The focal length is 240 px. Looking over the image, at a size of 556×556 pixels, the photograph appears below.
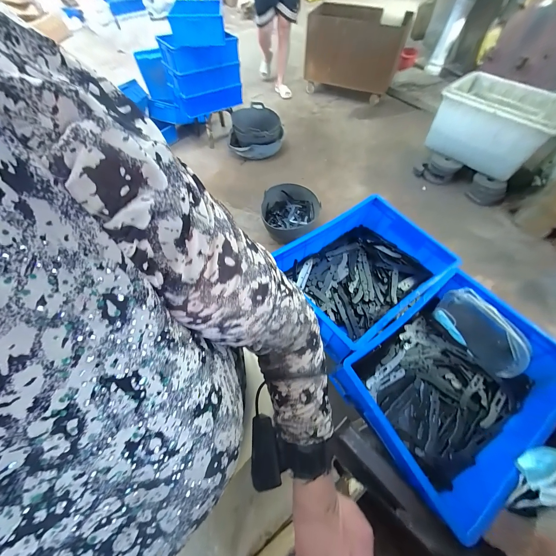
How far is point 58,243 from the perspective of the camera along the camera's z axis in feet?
0.335

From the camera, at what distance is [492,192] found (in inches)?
69.38

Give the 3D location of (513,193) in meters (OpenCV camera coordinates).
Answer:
(1.618, -0.578, 1.667)

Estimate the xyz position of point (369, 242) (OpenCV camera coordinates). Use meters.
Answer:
(0.292, -0.113, 0.772)

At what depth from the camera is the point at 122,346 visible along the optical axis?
0.415 feet

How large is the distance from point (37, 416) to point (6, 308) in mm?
54

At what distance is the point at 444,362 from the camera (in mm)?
569

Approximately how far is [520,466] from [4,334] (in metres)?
0.647

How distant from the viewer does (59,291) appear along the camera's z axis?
4.24 inches

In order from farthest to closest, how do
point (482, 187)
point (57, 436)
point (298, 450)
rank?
1. point (482, 187)
2. point (298, 450)
3. point (57, 436)

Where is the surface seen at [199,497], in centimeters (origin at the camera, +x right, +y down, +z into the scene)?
(-5.4, 15.1, 16.7)

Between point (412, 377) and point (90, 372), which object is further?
point (412, 377)

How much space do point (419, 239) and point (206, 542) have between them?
2.607 feet

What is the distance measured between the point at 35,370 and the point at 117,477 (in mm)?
82

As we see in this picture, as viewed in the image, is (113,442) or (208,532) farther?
(208,532)

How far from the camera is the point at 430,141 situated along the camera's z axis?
1928mm

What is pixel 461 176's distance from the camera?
1841 mm

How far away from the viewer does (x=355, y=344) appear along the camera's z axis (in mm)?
491

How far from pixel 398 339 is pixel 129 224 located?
2.051 ft

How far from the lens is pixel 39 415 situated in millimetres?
114

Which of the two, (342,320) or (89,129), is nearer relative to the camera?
(89,129)

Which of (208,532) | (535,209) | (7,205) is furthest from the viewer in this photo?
(535,209)

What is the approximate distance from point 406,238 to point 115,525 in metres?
0.782
